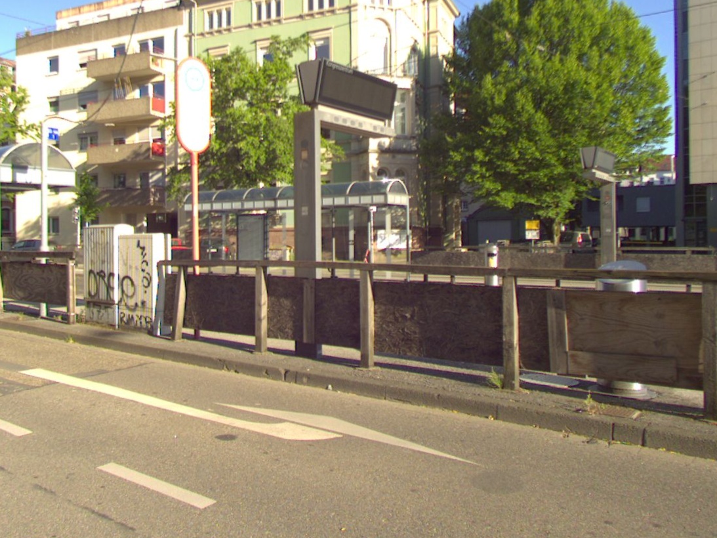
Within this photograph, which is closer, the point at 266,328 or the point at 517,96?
the point at 266,328

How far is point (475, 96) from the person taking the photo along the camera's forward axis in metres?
31.2

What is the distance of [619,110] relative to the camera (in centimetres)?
3135

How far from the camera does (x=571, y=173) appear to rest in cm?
3402

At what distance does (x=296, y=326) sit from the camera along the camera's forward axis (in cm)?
717

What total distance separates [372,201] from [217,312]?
11578mm

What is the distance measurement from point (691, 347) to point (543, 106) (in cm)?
2610

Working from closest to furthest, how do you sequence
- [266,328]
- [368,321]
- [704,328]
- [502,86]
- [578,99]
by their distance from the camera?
[704,328] < [368,321] < [266,328] < [578,99] < [502,86]

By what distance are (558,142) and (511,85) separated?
3.20m

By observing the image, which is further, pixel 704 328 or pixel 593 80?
pixel 593 80

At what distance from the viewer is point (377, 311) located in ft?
21.5

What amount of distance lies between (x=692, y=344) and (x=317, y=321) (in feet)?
11.0

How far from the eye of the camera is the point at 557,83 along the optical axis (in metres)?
29.0

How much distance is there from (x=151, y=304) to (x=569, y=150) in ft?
87.6

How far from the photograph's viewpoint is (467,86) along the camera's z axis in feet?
109

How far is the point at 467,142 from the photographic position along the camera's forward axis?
30.8 metres

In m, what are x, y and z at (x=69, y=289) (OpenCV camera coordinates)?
(-4.25, 0.30, 9.17)

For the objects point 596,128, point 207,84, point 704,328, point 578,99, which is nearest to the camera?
point 704,328

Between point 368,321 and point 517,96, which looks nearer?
point 368,321

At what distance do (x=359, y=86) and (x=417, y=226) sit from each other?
92.5 ft

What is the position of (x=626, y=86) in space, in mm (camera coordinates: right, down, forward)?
(12828, -8617, 33455)

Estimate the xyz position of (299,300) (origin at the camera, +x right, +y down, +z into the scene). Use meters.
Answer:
(-0.65, 0.33, 7.13)

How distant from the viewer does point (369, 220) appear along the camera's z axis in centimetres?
2045
